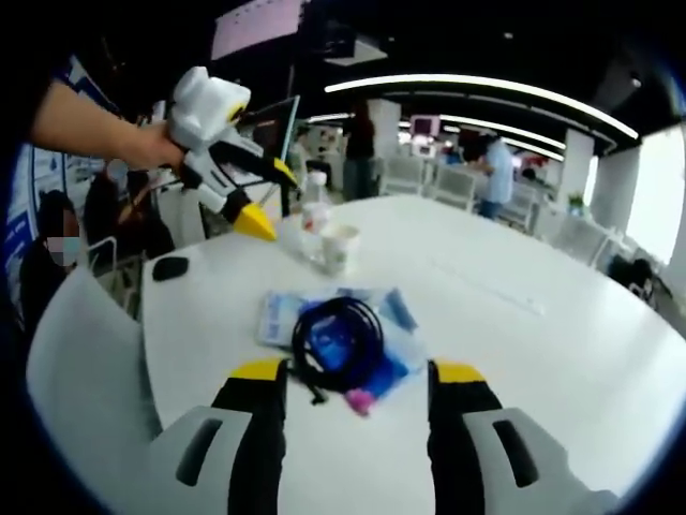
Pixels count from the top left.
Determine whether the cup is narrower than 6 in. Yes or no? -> Yes
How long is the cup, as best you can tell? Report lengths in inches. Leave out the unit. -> 3.8
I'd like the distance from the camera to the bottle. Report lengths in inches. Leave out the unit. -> 16.8
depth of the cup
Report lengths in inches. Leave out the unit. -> 15.5
